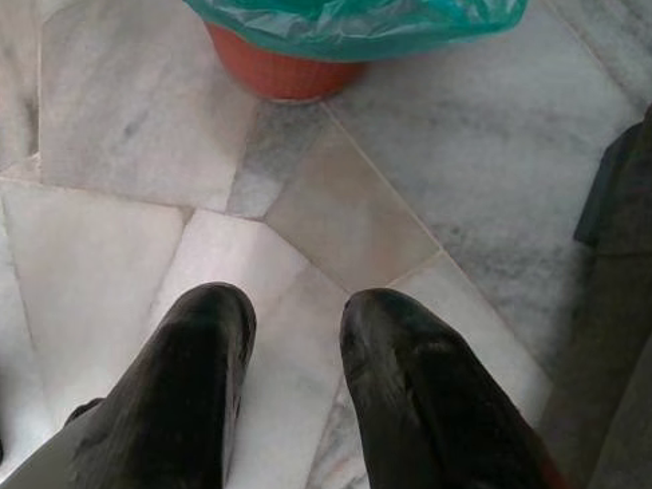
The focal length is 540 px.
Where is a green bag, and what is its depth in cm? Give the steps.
Location: (344, 10)
Edges: (193, 9), (524, 9)
Size in pixels = 524 − 193 = 331 px
Actual size ≈ 22.6 cm
Distance from the camera = focal length × actual size / size in pixels = 540 × 22.6 / 331 = 36.9 cm
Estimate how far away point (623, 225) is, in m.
0.531
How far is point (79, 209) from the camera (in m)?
0.634
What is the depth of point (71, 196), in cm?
63.5
